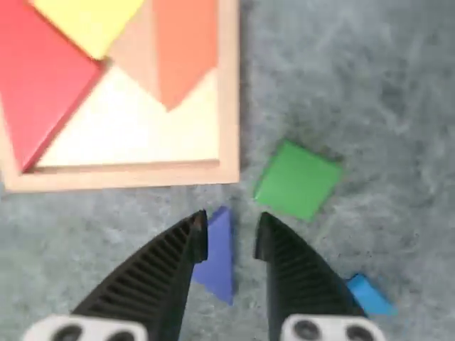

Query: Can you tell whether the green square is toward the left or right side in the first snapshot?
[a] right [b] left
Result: a
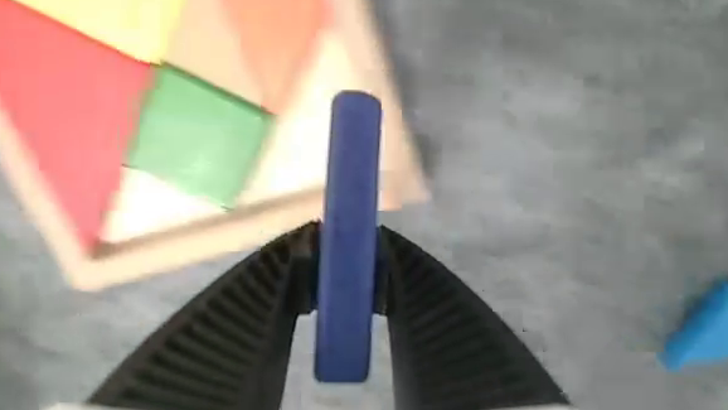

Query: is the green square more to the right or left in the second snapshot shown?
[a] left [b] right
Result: a
